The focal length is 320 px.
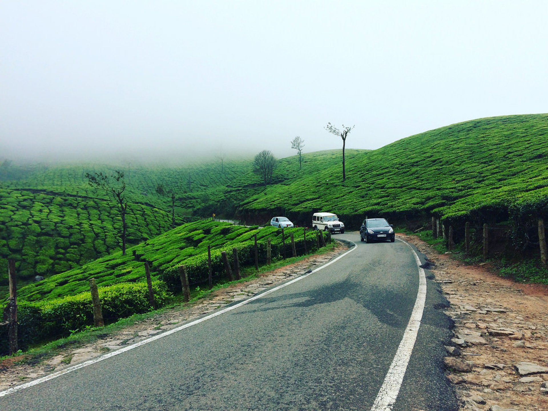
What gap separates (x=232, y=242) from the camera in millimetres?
29734

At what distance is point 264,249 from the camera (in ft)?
56.6

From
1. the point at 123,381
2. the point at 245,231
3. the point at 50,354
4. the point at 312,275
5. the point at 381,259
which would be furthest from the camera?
the point at 245,231

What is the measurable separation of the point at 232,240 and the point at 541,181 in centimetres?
2659

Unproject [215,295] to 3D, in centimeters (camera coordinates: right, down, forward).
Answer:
(-174, 266, 930)

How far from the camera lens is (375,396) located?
10.6 ft

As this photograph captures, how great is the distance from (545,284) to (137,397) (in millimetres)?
10399

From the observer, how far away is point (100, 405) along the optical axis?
3324 mm

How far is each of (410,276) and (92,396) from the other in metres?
9.24

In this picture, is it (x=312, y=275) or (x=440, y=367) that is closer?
(x=440, y=367)

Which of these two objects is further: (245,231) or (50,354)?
(245,231)

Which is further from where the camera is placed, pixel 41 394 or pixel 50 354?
pixel 50 354

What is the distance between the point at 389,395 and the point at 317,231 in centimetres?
2035

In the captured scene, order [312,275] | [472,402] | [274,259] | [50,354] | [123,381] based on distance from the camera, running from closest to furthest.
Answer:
[472,402] < [123,381] < [50,354] < [312,275] < [274,259]

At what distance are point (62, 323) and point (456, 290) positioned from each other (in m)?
11.0

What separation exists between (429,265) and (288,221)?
28.8m

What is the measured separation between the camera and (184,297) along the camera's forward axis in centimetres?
977

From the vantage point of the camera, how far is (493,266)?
11586 millimetres

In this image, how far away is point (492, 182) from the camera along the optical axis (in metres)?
37.2

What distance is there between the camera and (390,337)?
498 centimetres

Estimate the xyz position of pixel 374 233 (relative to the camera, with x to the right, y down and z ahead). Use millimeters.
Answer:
(7383, 2075, 23312)

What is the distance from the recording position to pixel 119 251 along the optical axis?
64.7 meters

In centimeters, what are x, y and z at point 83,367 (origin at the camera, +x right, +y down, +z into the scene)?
(-269, 229, 446)
